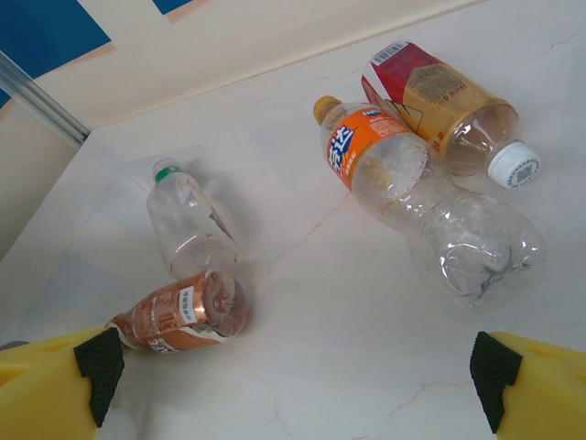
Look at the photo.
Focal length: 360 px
Prompt: What lateral offset separates the brown bottle at (179, 316) from the gripper's fingertips?
Response: Best guess: 8.9 centimetres to the left.

